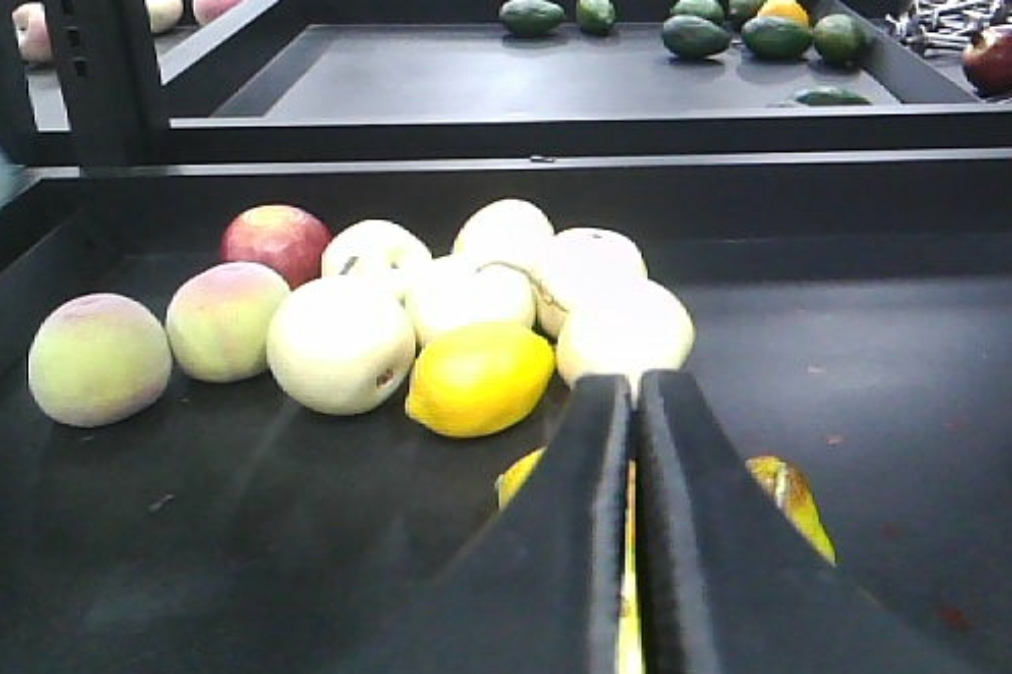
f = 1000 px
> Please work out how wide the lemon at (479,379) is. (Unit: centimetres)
8.0
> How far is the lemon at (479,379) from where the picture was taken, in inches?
22.7
